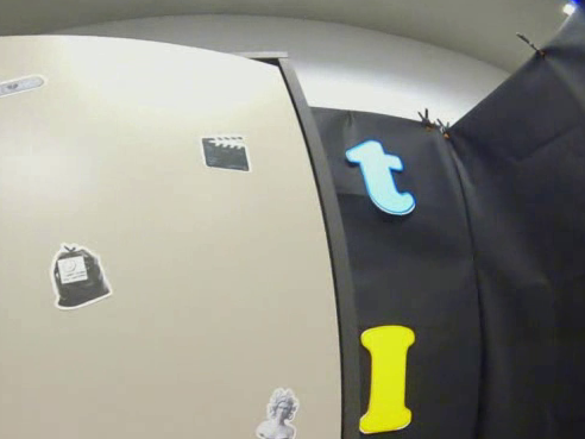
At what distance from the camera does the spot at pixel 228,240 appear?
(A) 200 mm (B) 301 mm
B
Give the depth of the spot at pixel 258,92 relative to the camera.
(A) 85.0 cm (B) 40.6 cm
B
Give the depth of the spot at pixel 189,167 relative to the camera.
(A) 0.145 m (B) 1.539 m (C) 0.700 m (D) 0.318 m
D
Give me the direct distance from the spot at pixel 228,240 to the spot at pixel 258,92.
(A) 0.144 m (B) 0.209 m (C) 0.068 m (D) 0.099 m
B
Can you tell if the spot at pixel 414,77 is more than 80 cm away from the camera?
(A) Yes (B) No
A
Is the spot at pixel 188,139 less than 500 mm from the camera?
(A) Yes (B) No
A
